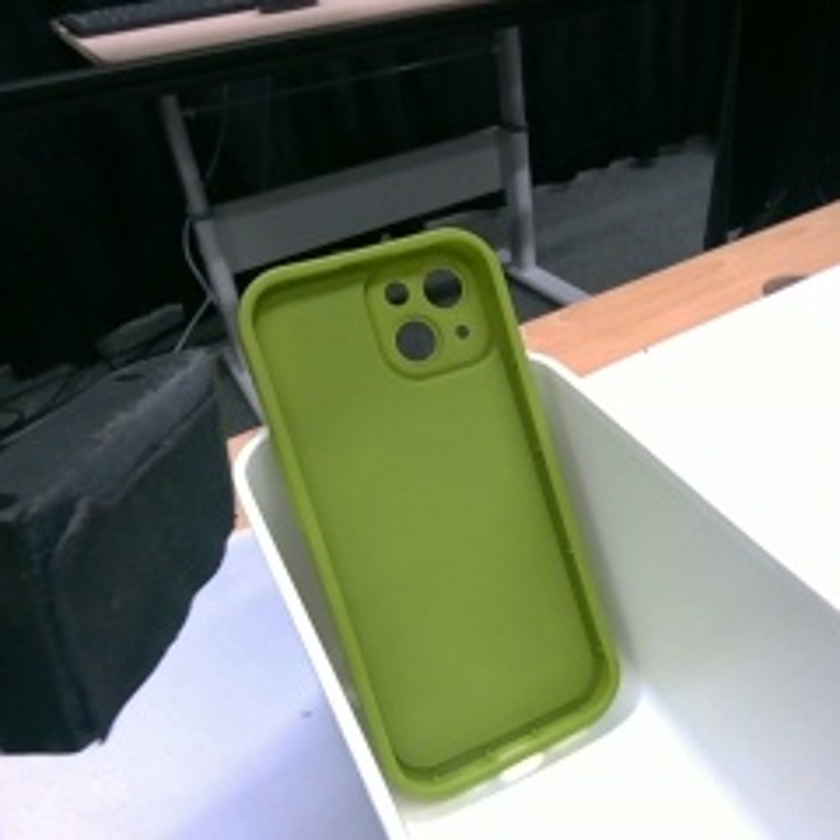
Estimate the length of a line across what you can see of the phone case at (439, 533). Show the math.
Actual span: about 15.3 cm
Edges: (354, 252), (509, 765)
Span in the image = sqrt((509 - 354)^2 + (765 - 252)^2) = 536 px
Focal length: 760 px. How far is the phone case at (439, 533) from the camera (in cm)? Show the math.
Depth = focal length * actual span / span in the image = 760 * 15.3 / 536 = 21.7 cm
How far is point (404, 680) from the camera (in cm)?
21.9
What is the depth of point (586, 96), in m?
2.364
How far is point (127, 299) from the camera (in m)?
1.849
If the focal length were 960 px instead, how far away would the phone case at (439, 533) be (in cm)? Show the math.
Depth = focal length * actual span / span in the image = 960 * 15.3 / 536 = 27.4 cm
